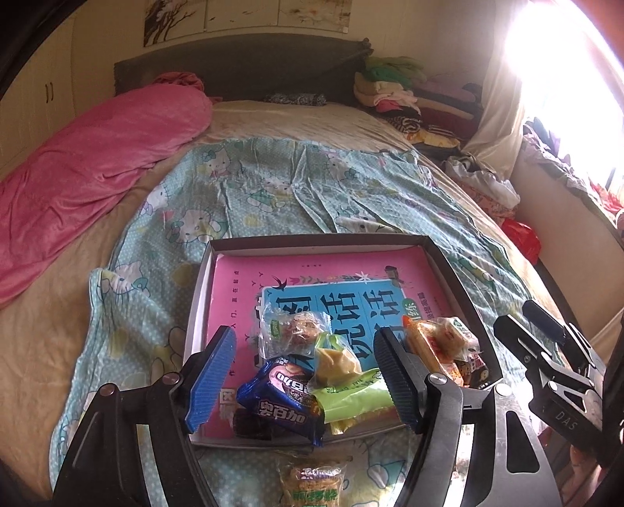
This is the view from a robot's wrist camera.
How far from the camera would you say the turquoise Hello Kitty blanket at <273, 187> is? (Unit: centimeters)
I'd estimate 43.0 centimeters.
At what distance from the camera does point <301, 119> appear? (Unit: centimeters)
It's 94.7 centimeters away.
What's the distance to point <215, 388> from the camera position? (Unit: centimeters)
Its depth is about 8.6 centimeters.
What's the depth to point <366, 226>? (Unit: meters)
0.363 meters from the camera.
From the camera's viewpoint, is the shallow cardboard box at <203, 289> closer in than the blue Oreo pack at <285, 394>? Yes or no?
No
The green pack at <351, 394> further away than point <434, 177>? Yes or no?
No
